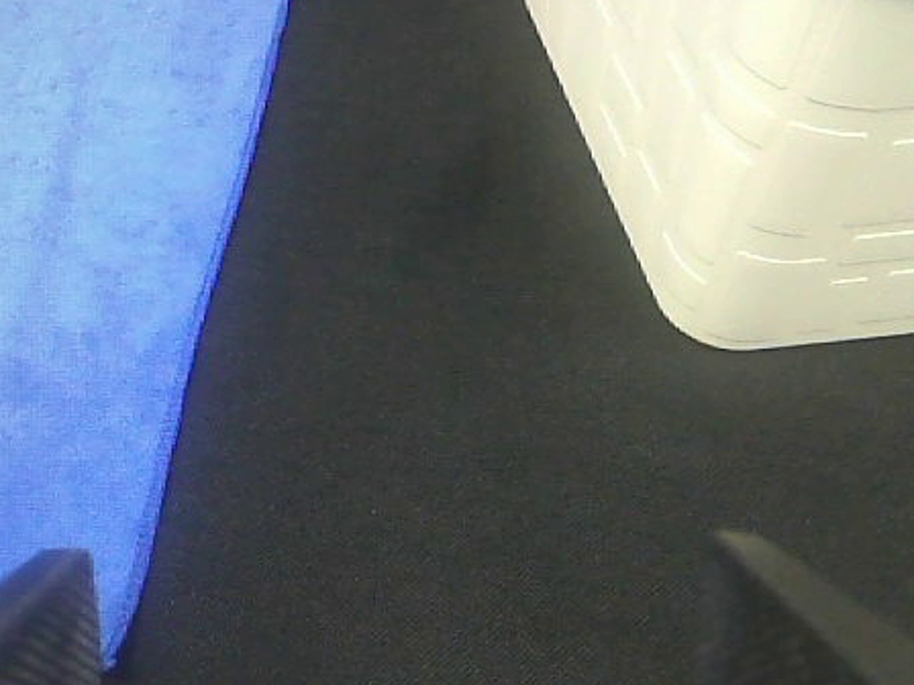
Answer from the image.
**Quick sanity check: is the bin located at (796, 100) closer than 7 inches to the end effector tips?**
No.

